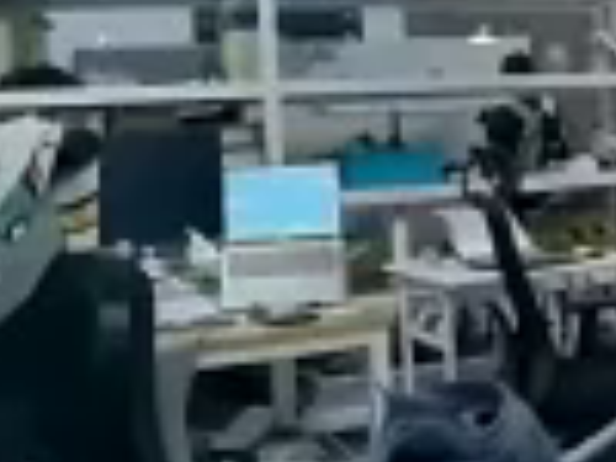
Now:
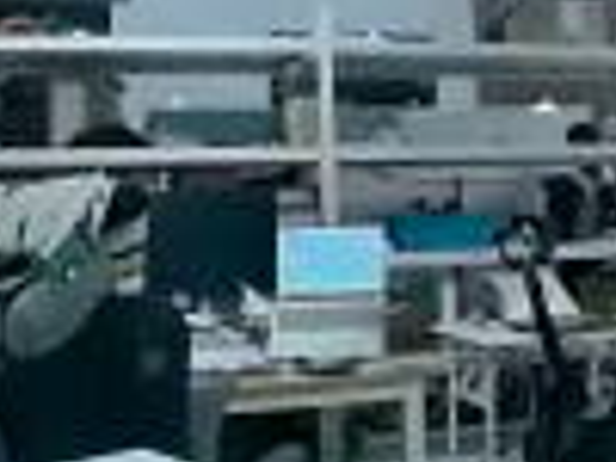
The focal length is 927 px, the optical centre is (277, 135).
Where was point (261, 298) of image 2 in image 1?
[209, 244]
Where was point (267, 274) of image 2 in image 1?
[214, 218]
